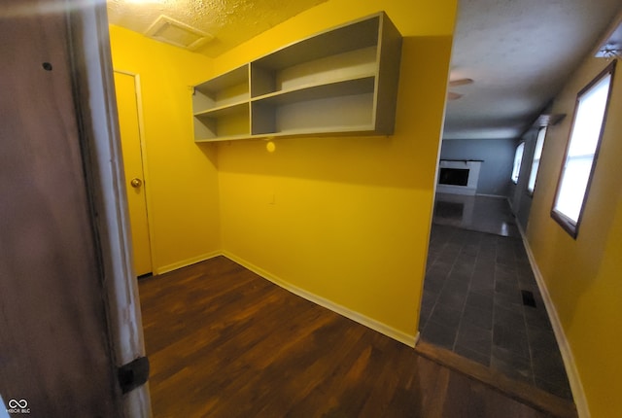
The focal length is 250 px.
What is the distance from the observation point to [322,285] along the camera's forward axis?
7.30 ft

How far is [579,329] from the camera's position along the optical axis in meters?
1.56

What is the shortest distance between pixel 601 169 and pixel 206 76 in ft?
11.9

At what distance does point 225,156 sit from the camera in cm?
295

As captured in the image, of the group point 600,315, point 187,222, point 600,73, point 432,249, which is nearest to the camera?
point 600,315

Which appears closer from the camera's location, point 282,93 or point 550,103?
point 282,93

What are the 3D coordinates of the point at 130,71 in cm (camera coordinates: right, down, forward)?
(-172, -131, 233)

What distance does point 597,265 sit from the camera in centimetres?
146

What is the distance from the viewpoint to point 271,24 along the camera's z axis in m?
2.14

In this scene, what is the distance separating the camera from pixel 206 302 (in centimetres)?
222

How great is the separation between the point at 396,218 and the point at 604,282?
113 centimetres

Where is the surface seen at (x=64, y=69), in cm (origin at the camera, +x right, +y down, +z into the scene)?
(-32, -18, 32)

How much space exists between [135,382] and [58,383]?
128 millimetres

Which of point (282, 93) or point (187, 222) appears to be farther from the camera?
point (187, 222)

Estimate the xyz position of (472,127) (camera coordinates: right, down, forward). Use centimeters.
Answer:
(470, -236, 711)

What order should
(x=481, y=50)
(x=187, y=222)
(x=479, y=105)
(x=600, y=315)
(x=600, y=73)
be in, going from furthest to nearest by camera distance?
1. (x=479, y=105)
2. (x=187, y=222)
3. (x=481, y=50)
4. (x=600, y=73)
5. (x=600, y=315)

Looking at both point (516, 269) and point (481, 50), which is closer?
point (481, 50)

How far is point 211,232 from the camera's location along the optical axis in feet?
10.4

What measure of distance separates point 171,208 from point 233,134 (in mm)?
1091

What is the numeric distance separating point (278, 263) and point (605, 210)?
96.1 inches

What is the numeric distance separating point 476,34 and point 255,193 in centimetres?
249

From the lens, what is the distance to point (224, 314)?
2066 millimetres

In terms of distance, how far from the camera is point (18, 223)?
0.97 ft
